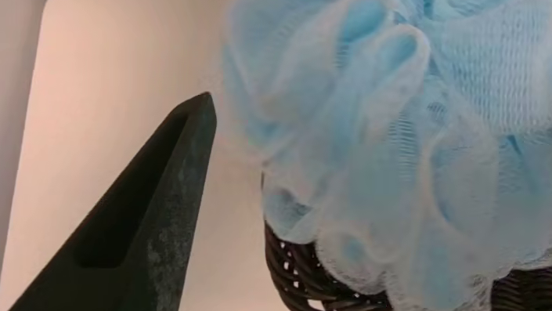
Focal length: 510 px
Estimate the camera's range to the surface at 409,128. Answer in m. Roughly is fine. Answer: It's roughly 0.11 m from the lens.
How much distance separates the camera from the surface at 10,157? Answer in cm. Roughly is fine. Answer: Maybe 38 cm.
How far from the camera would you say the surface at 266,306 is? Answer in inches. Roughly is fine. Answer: Roughly 12 in from the viewpoint.
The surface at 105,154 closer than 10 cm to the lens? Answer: no
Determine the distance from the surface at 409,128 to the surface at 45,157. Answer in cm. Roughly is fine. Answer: approx 33 cm
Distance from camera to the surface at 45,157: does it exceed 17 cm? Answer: yes
